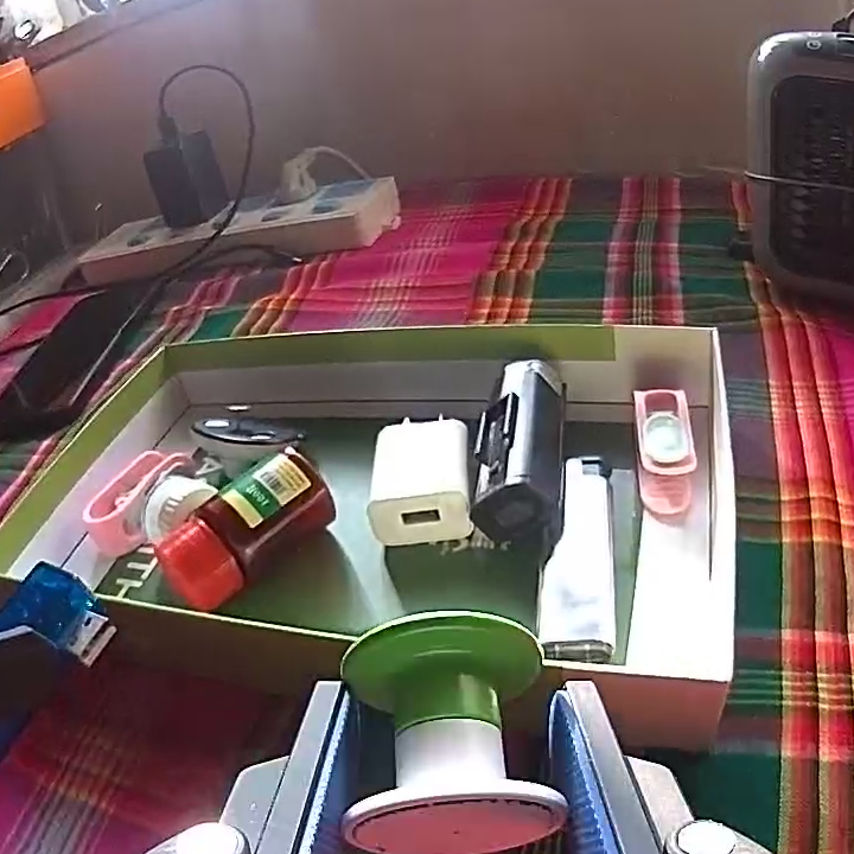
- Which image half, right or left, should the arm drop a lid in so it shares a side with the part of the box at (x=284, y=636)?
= left
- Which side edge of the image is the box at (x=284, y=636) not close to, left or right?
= right
